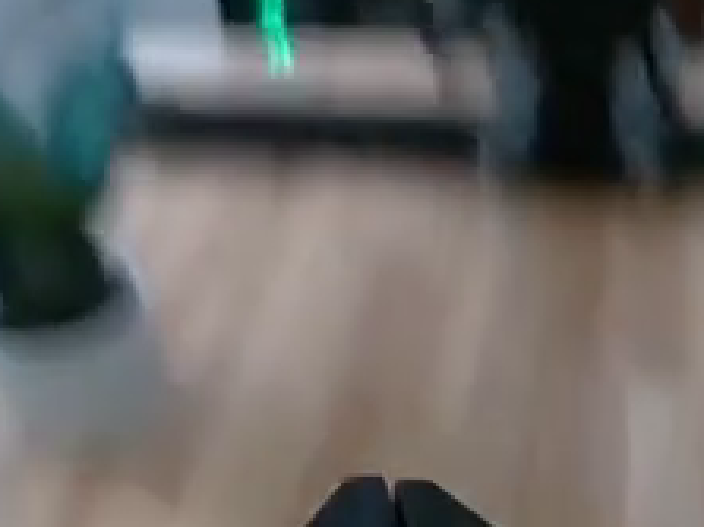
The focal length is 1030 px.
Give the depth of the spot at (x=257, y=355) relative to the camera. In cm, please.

61.0

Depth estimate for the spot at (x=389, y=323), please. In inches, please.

24.7

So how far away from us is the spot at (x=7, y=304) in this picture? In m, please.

0.529

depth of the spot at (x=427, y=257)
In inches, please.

26.7

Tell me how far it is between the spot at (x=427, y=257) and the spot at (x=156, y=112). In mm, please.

286

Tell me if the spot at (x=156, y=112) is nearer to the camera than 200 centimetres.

yes

